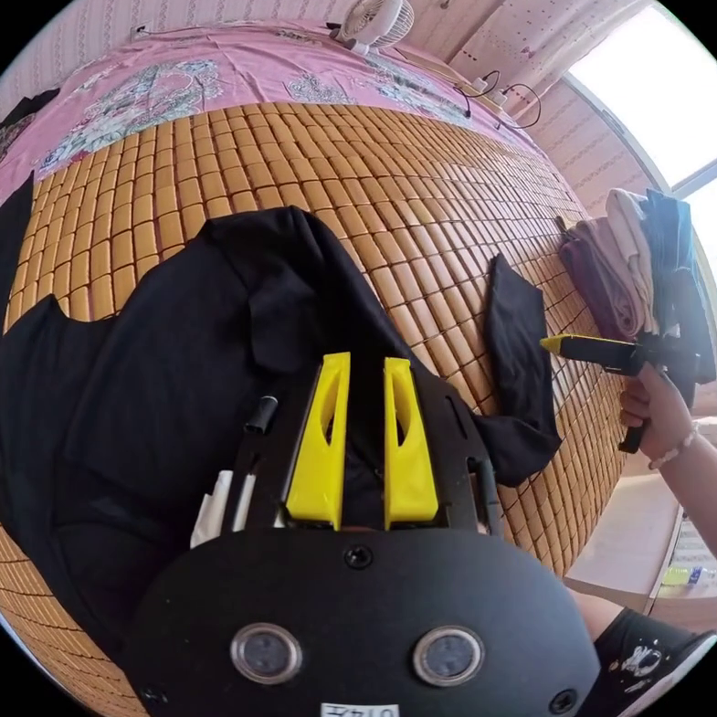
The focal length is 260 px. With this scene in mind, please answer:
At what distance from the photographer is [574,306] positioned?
19.13 inches

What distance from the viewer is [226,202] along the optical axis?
268 mm

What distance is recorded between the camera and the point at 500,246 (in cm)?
42.9

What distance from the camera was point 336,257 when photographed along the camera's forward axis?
0.839 feet

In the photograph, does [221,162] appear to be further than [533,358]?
No

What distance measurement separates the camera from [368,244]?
318 mm

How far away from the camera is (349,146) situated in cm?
36.5

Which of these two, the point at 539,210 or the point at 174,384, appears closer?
the point at 174,384

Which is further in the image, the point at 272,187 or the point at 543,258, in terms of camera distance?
the point at 543,258

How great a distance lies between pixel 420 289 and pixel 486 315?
11.9 centimetres

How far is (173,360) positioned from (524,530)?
20.12 inches

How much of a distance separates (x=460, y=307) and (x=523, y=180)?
0.677 meters

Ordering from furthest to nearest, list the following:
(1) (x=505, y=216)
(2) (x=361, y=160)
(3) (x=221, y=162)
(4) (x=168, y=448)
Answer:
(1) (x=505, y=216) > (2) (x=361, y=160) > (3) (x=221, y=162) > (4) (x=168, y=448)

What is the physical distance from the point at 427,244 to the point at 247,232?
0.831 feet

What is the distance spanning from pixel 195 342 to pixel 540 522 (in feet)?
1.785

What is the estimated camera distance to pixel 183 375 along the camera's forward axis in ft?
0.694

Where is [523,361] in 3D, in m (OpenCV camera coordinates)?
(0.262, 0.005, 0.357)

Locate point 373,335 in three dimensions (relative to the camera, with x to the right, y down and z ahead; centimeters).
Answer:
(1.4, -2.3, 25.2)

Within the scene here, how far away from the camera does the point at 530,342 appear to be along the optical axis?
0.374m

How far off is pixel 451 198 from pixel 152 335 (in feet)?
1.693

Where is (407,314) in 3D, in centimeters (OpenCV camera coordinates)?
(6.0, -5.4, 31.0)

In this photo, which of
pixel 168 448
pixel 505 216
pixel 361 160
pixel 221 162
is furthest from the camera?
pixel 505 216

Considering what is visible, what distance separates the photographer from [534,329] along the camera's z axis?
1.284ft
